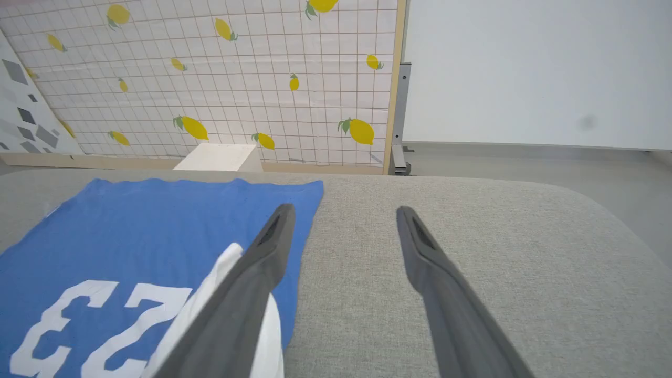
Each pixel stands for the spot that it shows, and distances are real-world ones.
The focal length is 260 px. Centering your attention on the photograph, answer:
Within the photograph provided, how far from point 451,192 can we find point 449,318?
1.057 ft

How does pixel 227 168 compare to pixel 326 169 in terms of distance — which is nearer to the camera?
pixel 227 168

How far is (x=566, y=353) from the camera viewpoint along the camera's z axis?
0.630ft

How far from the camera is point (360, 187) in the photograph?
37.1 centimetres

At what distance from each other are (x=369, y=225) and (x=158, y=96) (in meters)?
0.915

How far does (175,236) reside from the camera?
29.2cm

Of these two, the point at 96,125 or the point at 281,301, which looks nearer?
the point at 281,301

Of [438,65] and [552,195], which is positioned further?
[438,65]

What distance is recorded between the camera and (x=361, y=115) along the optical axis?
2.689ft

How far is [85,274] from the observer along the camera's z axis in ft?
0.822

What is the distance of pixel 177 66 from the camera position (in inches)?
30.94

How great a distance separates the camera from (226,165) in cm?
83.1

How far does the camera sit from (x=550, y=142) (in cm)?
99.1

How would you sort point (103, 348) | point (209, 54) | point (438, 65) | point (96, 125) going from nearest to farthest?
point (103, 348) → point (209, 54) → point (438, 65) → point (96, 125)

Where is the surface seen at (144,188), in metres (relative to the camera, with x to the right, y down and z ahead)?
(-0.283, 0.002, 0.376)

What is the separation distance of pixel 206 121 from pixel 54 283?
74.9 cm

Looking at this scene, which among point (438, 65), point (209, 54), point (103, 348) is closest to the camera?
point (103, 348)

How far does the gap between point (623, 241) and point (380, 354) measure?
330 millimetres

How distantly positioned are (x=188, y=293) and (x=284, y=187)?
0.178 meters

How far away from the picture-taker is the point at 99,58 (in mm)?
791

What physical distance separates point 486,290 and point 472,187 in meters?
0.175

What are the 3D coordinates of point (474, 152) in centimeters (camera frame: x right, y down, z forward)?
(56.9, -14.1, 105.7)

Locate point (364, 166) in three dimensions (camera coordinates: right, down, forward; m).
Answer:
(0.102, -0.073, 0.940)
